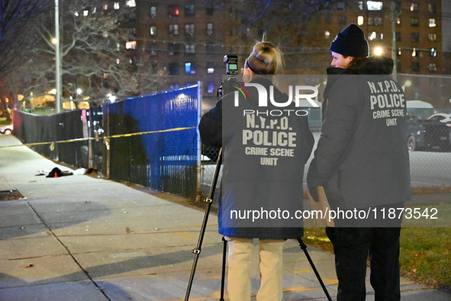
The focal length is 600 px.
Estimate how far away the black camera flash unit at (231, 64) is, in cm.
435.9
